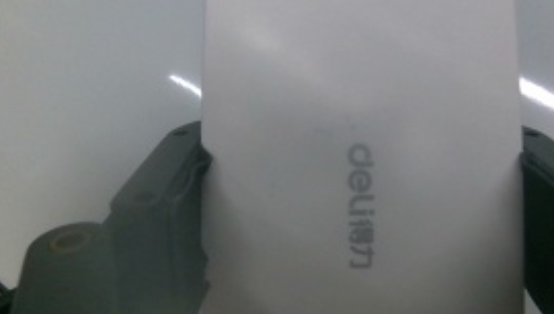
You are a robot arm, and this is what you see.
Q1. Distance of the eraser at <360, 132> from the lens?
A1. Maybe 81 mm.

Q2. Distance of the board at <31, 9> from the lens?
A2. Maybe 170 mm.

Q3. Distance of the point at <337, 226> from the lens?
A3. Maybe 82 mm.

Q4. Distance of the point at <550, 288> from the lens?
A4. Maybe 74 mm.

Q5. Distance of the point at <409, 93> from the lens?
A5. Maybe 80 mm.

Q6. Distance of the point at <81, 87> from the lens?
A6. Maybe 163 mm.

